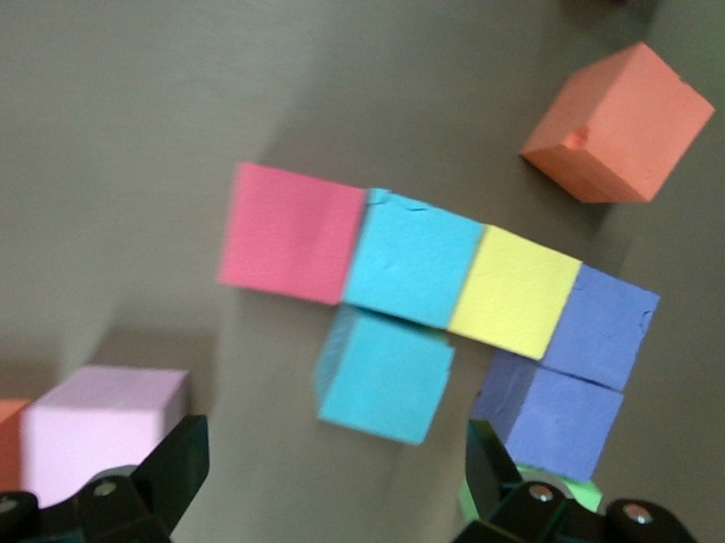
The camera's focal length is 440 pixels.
Question: Which lies at a greater distance from the gripper's fingertips, the blue block at pixel (416, 248) or the orange block at pixel (623, 121)?
Answer: orange block

Question: Select the object farther from the gripper's fingertips: the pink block at pixel (292, 223) or the purple block at pixel (552, 419).
Answer: purple block

